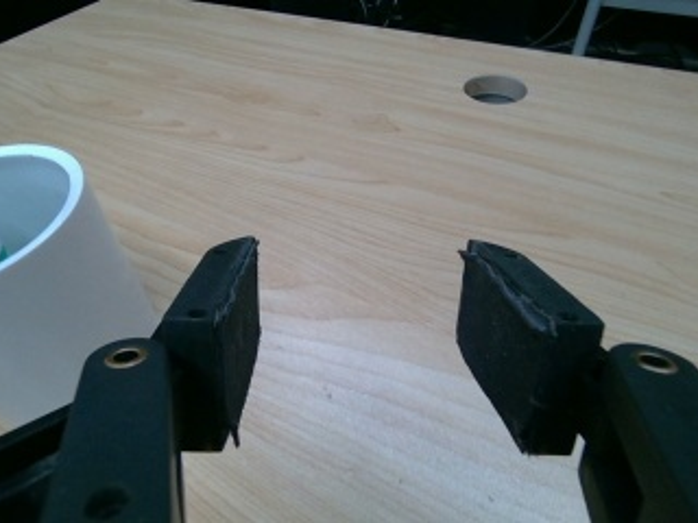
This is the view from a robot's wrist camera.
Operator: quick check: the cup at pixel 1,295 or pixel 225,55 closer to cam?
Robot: the cup at pixel 1,295
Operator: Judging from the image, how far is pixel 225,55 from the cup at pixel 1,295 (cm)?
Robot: 39.6 cm
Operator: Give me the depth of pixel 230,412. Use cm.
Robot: 7.6 cm
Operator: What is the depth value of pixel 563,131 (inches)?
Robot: 13.7 in
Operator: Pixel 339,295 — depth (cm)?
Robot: 25.0 cm
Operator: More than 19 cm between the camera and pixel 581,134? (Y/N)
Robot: Y
